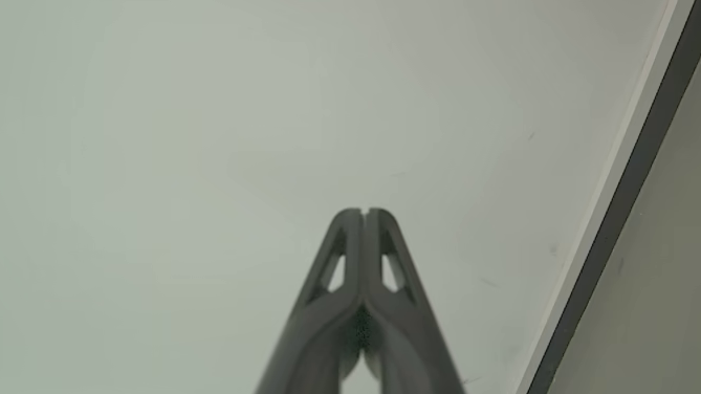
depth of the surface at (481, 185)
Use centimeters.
74.5 cm
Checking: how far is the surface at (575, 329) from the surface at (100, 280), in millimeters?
826 mm
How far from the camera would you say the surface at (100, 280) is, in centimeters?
82.7 cm
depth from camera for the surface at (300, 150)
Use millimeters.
705 mm
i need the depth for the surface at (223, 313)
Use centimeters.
88.0 cm
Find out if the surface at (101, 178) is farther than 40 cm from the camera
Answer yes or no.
Yes
